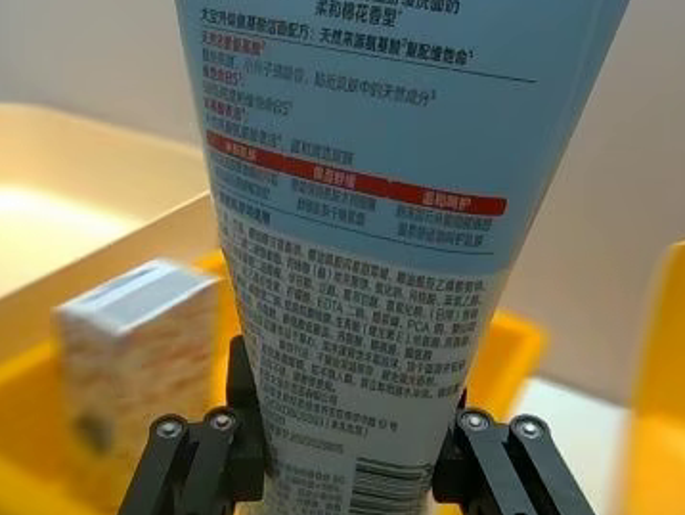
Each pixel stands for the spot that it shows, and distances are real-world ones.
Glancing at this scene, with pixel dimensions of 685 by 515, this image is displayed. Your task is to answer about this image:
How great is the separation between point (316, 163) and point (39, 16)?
0.555 meters

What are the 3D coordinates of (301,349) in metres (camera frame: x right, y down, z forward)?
(-0.008, 0.017, 0.141)

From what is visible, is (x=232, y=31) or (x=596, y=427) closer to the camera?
(x=232, y=31)

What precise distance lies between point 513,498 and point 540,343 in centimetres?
24.8

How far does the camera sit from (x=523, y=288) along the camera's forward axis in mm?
485

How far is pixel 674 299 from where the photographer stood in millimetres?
421

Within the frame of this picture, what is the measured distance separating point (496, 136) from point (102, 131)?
20.39 inches

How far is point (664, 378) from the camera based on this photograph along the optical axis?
0.444 m

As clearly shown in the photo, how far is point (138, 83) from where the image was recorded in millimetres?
564

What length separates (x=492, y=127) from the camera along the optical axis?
112mm

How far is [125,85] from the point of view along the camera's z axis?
1.873ft

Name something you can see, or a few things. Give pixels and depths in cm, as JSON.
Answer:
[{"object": "pale blue tube", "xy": [353, 138], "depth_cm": 11.7}]

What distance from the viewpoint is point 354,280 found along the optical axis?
0.130 m

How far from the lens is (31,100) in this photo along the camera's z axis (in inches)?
24.41

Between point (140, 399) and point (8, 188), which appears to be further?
point (8, 188)

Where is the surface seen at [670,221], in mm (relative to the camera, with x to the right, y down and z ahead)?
(185, -21, 434)

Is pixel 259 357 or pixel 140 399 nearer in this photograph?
pixel 259 357

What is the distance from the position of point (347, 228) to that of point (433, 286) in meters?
0.017
